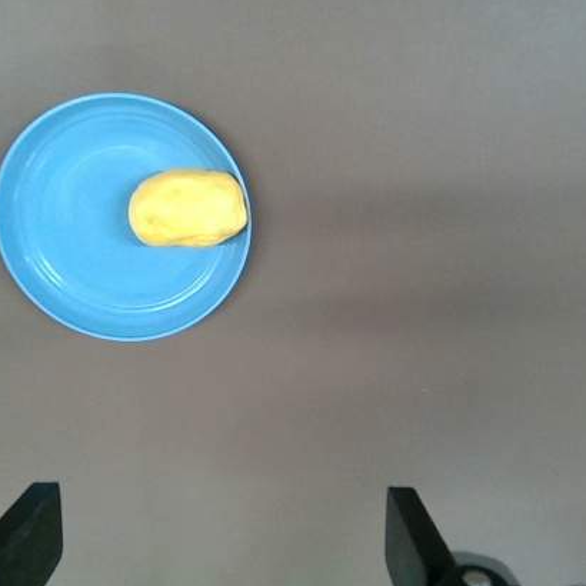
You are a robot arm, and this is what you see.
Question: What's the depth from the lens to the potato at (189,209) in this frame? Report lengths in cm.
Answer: 41.3 cm.

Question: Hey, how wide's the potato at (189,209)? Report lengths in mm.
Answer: 58 mm.

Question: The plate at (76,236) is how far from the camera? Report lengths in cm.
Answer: 45.1 cm.

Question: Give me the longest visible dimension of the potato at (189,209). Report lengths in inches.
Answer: 3.5 in.

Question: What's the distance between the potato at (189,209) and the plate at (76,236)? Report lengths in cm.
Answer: 10.6 cm.

